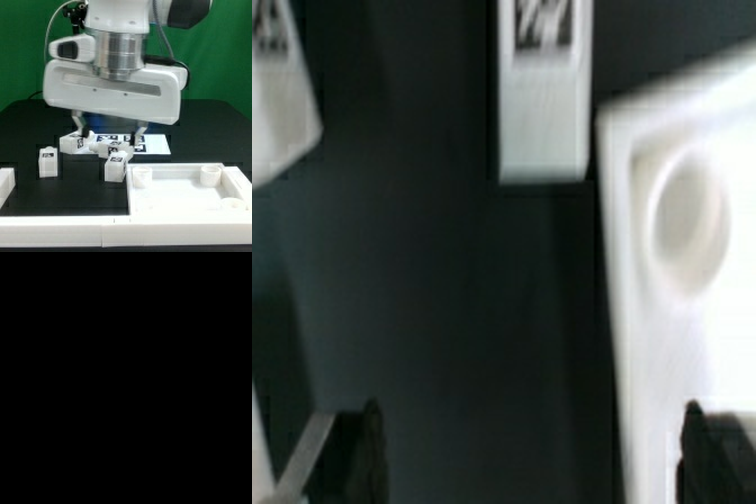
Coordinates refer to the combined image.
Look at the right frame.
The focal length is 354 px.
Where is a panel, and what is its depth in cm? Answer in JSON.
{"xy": [680, 338], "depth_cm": 15.9}
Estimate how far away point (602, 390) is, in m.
0.167
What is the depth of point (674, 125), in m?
0.146
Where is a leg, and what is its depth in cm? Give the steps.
Pixel: (545, 90)
Endpoints: (498, 92), (590, 92)
Span in pixels = 590 - 498 = 92 px
Real span ≈ 3.2 cm
Depth = focal length × real span / span in pixels = 354 × 3.2 / 92 = 12.3 cm
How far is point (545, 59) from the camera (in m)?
0.121
